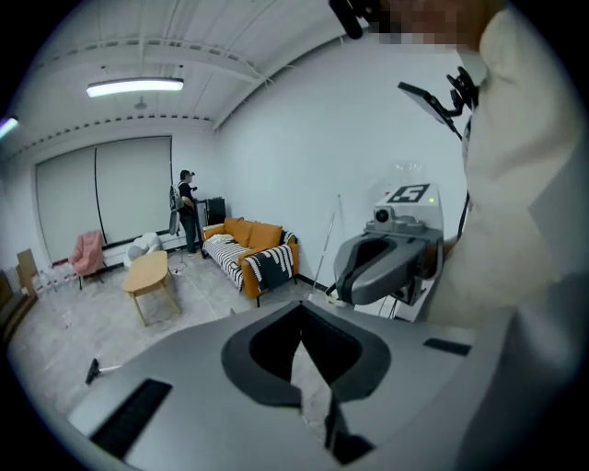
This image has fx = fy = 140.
1. In this picture, how far from the camera is the person @ (186, 207)? In meters, please.
2.12 m
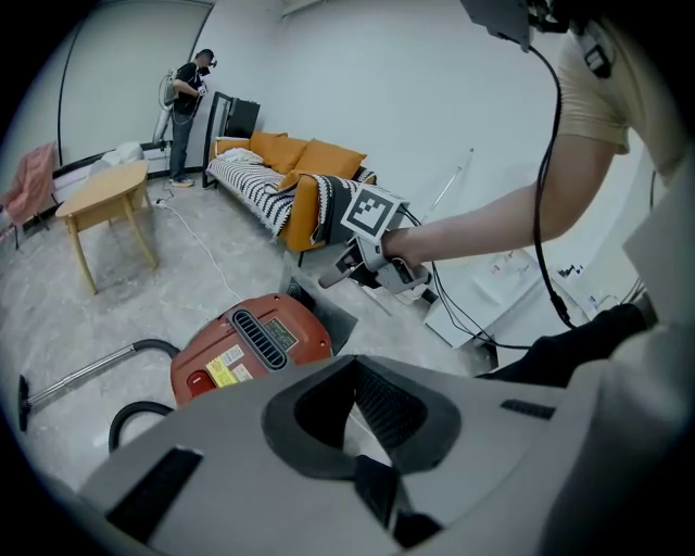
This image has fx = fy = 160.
2. In this picture, how far from the camera is the orange sofa @ (294, 175)? In meters, please.
0.72 m
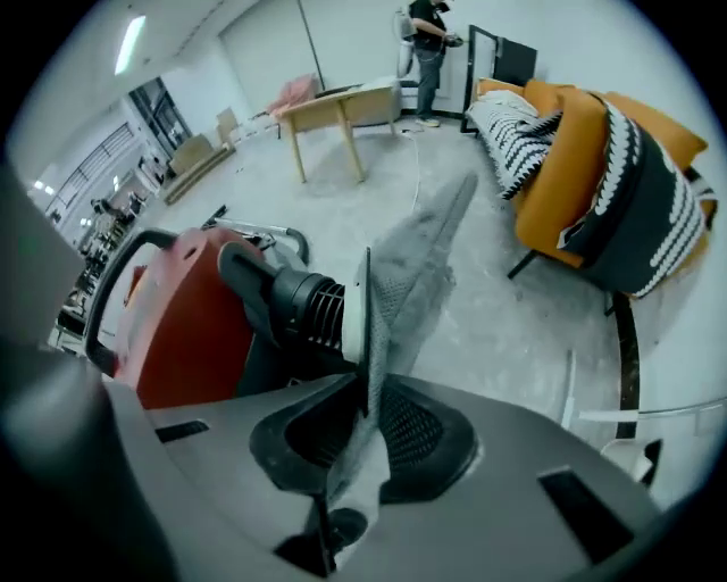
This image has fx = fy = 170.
3. In this picture, how far from the camera is the black ribbed port @ (300, 308)? In meters, please.
0.10 m
